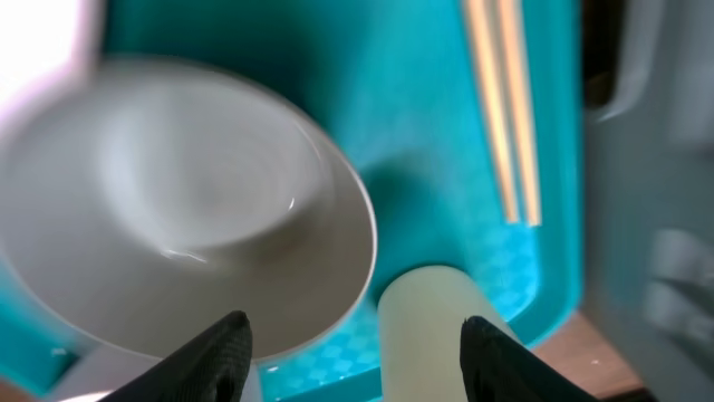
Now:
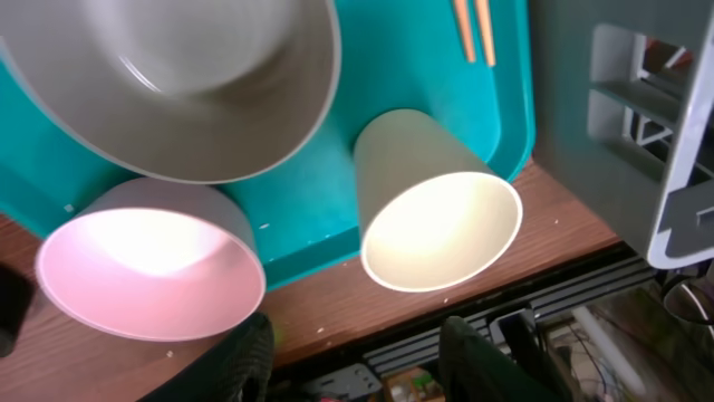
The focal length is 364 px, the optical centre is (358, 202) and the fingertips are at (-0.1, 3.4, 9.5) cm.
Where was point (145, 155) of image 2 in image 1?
[144, 331]
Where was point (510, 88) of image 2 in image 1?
[553, 246]
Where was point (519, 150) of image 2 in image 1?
[560, 305]
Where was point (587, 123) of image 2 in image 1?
[646, 308]
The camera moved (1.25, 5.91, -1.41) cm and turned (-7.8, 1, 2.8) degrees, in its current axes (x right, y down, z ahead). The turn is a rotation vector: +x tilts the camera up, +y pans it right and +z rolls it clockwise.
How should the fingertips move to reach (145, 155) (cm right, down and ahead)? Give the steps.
In image 1: (144, 331)
Lens distortion: small
Without the rotation = (144, 331) rotated by (7.8, -1, -2.8) degrees = (149, 288)
Shift in y = 288 - 155 = 133 px
Pixels from centre = 288 - 202 = 86 px
Depth = (focal length * move down - pixels from centre * move ahead) / shift = (364 * 5.91 - 86 * (-1.41)) / 133 = (2151.24 - (-121.26)) / 133 = 2272.5 / 133 = 17.1 cm
Right of the camera = (x - centre x) * depth / focal length = (145 - 358) * 17.1 / 364 = -10.0 cm
Down from the camera = (y - centre y) * depth / focal length = (155 - 202) * 17.1 / 364 = -2.2 cm
Offset = (right, down, depth) - fingertips = (-10.0, -2.2, 17.1) - (-0.1, 3.4, 9.5) = (-9.9, -5.6, 7.6) cm
Between the fingers? no
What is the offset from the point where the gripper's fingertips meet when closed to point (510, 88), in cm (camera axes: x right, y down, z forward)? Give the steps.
In image 1: (553, 246)
Lens distortion: small
Without the rotation = (553, 246) rotated by (7.8, -1, -2.8) degrees = (545, 187)
Shift in y = 187 - 88 = 99 px
Pixels from centre = 187 - 202 = -15 px
Depth = (focal length * move down - pixels from centre * move ahead) / shift = (364 * 5.91 - (-15) * (-1.41)) / 99 = (2151.24 - 21.15) / 99 = 2130.09 / 99 = 21.5 cm
Right of the camera = (x - centre x) * depth / focal length = (510 - 358) * 21.5 / 364 = 9.0 cm
Down from the camera = (y - centre y) * depth / focal length = (88 - 202) * 21.5 / 364 = -6.7 cm
Offset = (right, down, depth) - fingertips = (9.0, -6.7, 21.5) - (-0.1, 3.4, 9.5) = (9.1, -10.1, 12.0) cm
Between the fingers? no
